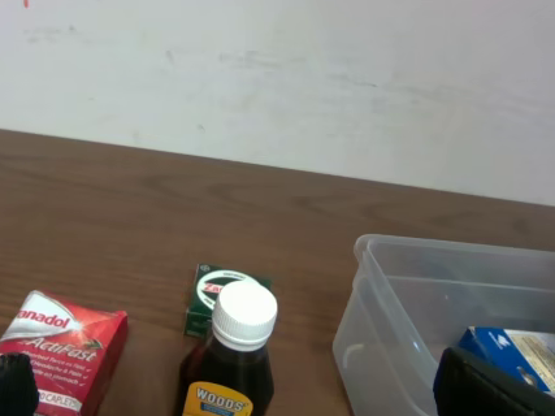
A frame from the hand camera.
Operator: What about the dark green ointment box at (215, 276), within 40 centimeters of the jaw tips?
(A) Yes
(B) No
Robot: (A) Yes
